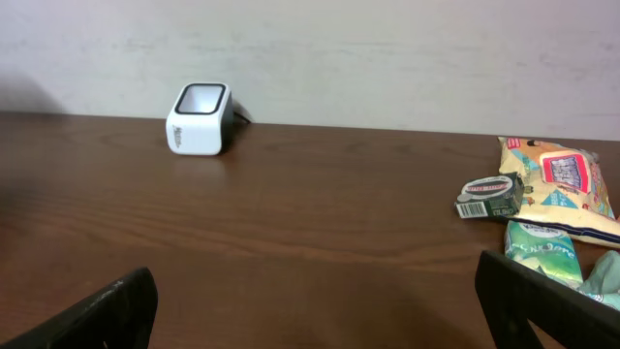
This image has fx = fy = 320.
Check whether the dark green shrink-wrapped box @ <489, 198> measures more than 0.91 inches from side to side.
Options: No | Yes

Yes

What's the distance from my viewpoint to the barcode label @ <472, 209>?
Options: 14 inches | 5 inches | 3 inches | 8 inches

14 inches

Estimate the camera's range to the dark green shrink-wrapped box @ <489, 198>.
Options: 6 inches | 14 inches

14 inches

